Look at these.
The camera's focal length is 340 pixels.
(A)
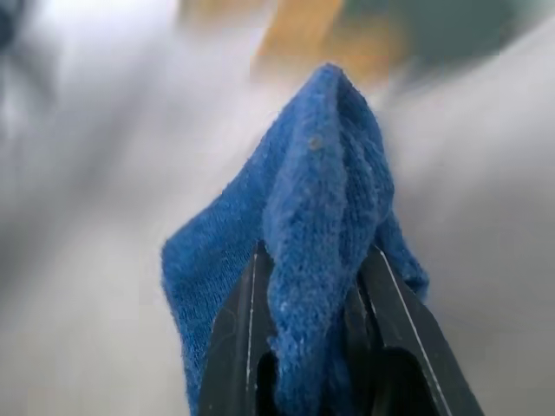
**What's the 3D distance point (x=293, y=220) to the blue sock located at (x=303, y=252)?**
approximately 0.6 cm

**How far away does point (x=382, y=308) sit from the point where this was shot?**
approximately 6.4 cm

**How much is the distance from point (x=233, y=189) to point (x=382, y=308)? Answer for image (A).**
approximately 6.7 cm

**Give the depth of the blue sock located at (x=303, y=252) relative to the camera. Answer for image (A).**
approximately 6.1 cm

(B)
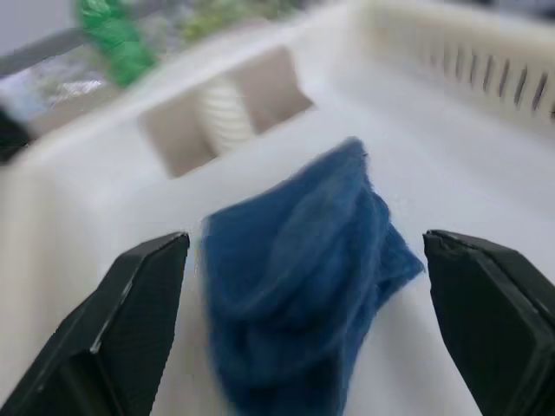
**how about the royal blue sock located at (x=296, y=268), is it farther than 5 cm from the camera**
yes

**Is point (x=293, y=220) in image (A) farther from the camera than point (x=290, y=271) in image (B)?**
no

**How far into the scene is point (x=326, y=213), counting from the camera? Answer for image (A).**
approximately 6.3 cm

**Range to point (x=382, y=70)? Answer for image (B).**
approximately 22.8 cm

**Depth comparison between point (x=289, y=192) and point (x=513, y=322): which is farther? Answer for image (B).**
point (x=289, y=192)

